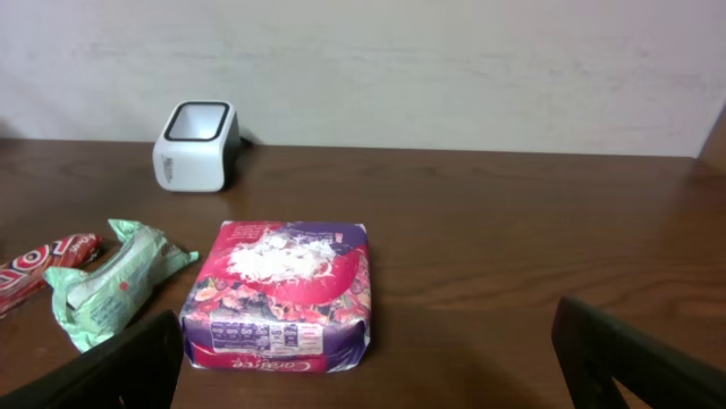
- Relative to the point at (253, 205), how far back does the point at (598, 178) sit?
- 3.3 inches
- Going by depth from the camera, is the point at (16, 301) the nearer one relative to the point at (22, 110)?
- yep
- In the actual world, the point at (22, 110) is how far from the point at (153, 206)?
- 14.5 inches
